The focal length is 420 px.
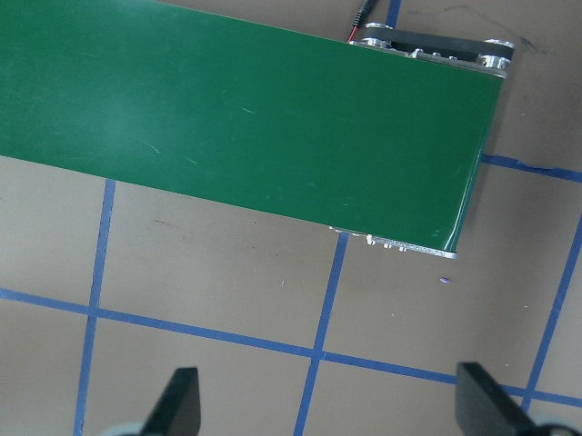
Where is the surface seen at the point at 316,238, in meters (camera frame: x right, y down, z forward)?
(0.023, 0.022, 0.437)

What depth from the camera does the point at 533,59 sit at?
40.7cm

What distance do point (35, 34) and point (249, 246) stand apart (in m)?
0.263

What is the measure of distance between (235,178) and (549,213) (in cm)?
32.2

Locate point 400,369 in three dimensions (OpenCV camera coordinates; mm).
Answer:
(116, 166, 459)

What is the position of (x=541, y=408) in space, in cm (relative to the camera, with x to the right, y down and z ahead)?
(27.5, 21.3, 46.6)

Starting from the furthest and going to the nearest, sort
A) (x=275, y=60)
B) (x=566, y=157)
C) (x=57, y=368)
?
(x=57, y=368) → (x=566, y=157) → (x=275, y=60)

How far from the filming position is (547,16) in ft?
1.315

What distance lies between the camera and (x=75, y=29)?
1.122 feet

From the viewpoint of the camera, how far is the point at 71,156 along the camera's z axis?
354mm

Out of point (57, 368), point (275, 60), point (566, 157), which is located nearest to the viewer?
point (275, 60)

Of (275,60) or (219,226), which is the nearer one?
(275,60)

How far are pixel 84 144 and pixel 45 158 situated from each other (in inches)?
1.40

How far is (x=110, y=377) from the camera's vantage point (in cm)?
46.4

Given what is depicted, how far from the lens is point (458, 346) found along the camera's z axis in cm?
45.5

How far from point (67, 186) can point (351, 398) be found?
0.377 metres

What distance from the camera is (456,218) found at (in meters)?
0.361

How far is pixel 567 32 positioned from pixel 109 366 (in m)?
0.582

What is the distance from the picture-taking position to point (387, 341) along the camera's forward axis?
45.4 centimetres

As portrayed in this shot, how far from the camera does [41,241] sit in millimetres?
440

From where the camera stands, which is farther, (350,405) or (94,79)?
(350,405)

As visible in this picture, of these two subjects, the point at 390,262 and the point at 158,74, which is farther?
the point at 390,262
